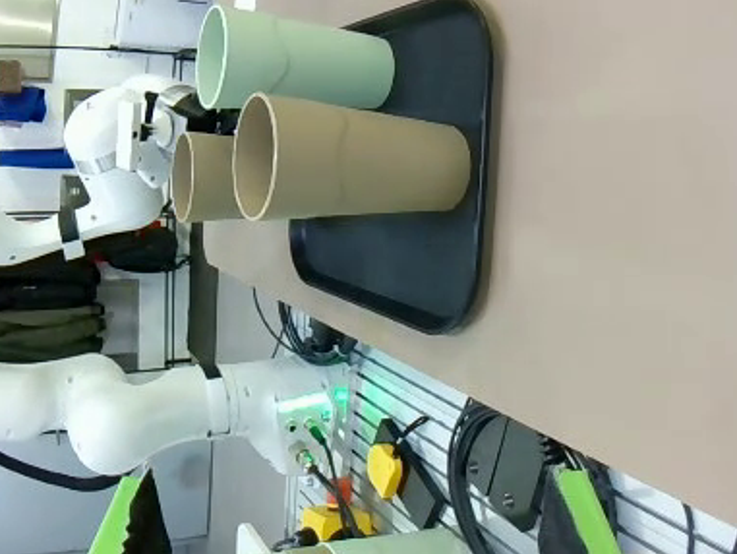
range delta the spot at x=47, y=33 minus the spot at x=583, y=28 - 344.2 centimeters
range delta the spot at x=484, y=423 minus the spot at x=722, y=155 - 39.3 centimeters
range delta the spot at x=31, y=446 minus the spot at x=710, y=93 - 331.7 centimeters
measured depth of the spot at x=722, y=43 - 31.8 centimeters
3D dist the spot at x=583, y=28 to the spot at x=484, y=423 - 43.8 centimeters
distance from the spot at x=47, y=33 to the spot at x=710, y=93 - 436.0 centimeters
